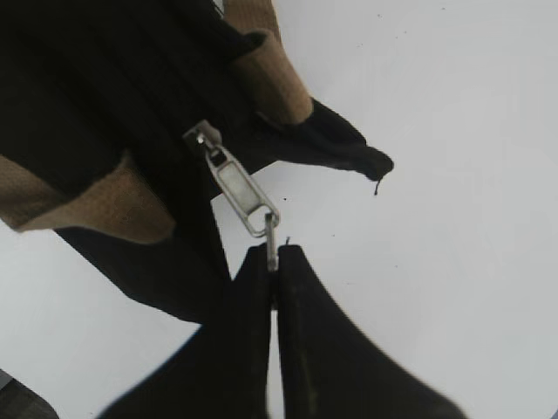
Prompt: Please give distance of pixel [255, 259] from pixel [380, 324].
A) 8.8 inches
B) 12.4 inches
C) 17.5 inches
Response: B

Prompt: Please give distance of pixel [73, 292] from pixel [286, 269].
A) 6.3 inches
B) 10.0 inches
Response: B

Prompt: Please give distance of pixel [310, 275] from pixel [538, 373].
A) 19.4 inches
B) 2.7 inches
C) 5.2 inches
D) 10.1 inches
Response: A

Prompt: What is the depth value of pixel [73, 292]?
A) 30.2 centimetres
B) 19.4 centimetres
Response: A

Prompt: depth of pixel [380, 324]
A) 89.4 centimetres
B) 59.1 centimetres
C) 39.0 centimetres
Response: C

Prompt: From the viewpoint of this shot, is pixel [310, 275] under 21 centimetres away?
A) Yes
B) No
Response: A

